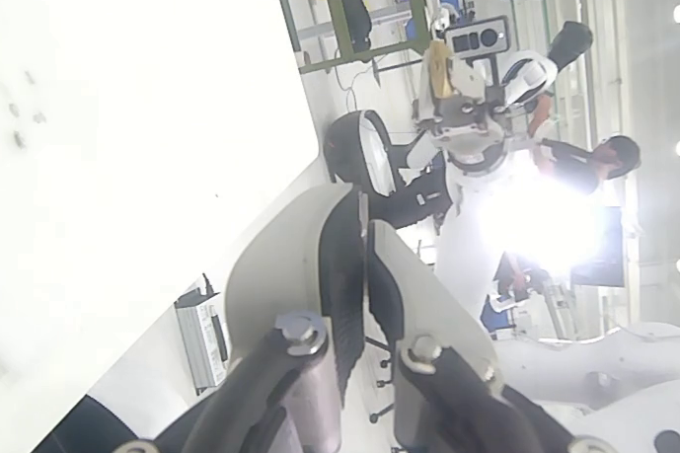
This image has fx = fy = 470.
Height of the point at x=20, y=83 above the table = 0mm
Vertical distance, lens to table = 270mm
